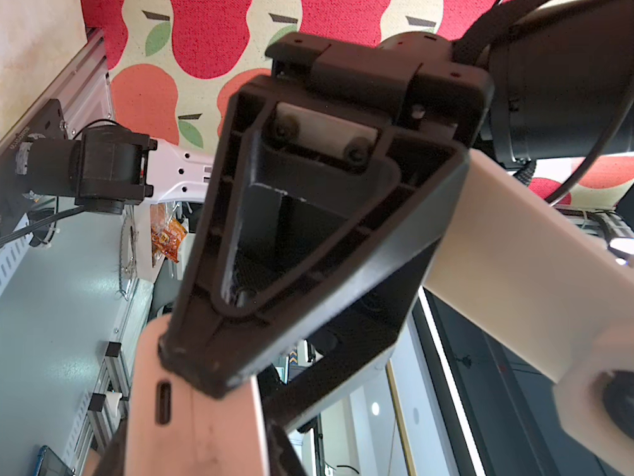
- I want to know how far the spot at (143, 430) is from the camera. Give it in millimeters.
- 73 millimeters
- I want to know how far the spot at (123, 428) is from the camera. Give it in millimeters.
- 85 millimeters
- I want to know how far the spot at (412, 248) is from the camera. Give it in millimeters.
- 130 millimeters
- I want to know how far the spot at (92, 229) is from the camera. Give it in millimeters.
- 647 millimeters
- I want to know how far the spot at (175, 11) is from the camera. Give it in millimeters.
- 619 millimeters
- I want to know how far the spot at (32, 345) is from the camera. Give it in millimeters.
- 473 millimeters
